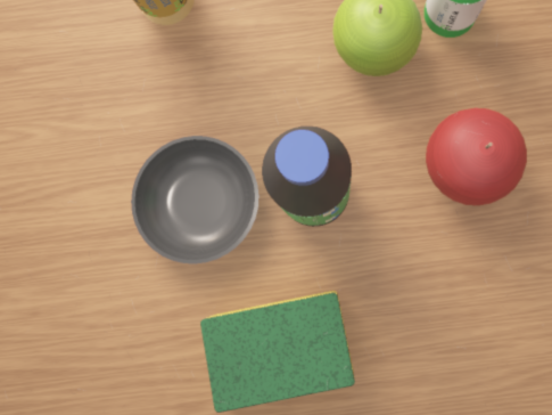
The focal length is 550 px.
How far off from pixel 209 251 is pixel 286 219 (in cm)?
6.7

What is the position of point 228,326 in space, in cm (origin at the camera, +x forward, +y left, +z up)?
(41.5, 3.5, -8.8)

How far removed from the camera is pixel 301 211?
35.0 cm

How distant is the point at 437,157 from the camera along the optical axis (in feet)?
1.30

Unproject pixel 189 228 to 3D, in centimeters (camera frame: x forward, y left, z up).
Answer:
(46.2, 7.1, -1.7)

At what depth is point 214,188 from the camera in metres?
0.46

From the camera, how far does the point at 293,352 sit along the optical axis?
407 millimetres

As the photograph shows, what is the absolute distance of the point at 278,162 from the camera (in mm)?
312

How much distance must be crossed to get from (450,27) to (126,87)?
279 millimetres

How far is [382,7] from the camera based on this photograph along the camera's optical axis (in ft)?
1.31

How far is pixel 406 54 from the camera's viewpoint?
1.356 ft

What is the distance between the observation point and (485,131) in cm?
37.9

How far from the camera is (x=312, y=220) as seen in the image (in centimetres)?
39.5

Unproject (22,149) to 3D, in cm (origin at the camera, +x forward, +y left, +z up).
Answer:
(49.1, 21.7, 5.0)
